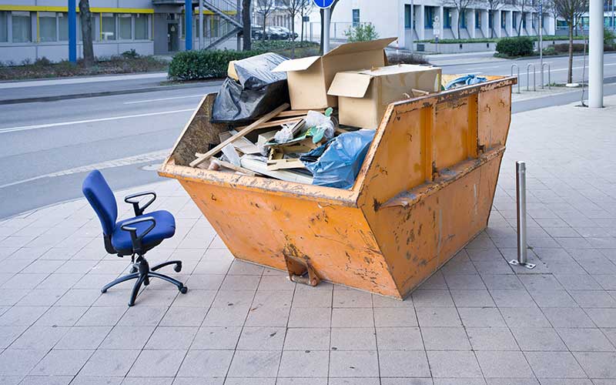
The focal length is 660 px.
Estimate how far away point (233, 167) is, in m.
5.340
